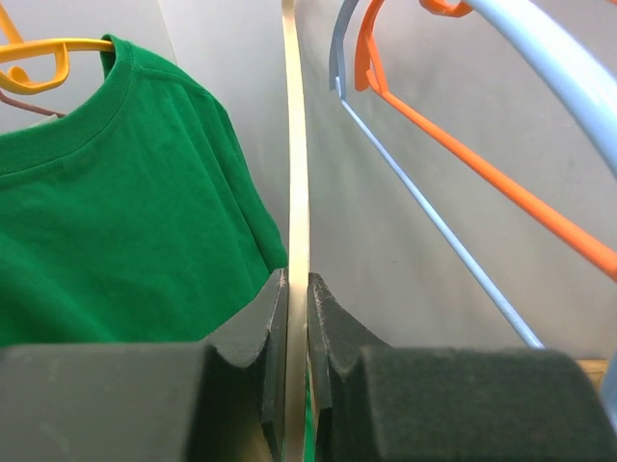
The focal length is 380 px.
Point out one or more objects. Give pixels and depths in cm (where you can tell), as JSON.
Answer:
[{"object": "yellow hanger", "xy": [46, 49]}, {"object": "green t-shirt", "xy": [106, 212], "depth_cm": 25.2}, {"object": "bare beige hanger", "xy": [294, 144]}]

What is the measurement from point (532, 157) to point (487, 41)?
4.79 inches

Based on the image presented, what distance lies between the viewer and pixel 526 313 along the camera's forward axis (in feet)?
1.555

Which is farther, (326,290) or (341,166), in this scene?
(341,166)

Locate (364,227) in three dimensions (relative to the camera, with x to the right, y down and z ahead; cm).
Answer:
(8.8, -0.9, 52.0)

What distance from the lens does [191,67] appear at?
50.5 cm

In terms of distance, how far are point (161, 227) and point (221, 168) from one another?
124mm

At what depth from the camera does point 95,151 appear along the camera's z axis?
246 millimetres

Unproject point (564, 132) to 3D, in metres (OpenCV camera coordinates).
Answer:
(0.248, -0.096, 0.351)

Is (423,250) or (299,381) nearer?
(299,381)

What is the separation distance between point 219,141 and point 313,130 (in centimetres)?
12.8

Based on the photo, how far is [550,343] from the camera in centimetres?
48.1

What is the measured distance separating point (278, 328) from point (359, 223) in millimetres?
430

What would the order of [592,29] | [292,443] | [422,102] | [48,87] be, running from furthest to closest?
[422,102], [592,29], [48,87], [292,443]

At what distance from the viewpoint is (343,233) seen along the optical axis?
0.544m

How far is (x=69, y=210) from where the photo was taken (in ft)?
0.739

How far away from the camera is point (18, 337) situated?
0.191 m

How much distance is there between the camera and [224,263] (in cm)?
36.7
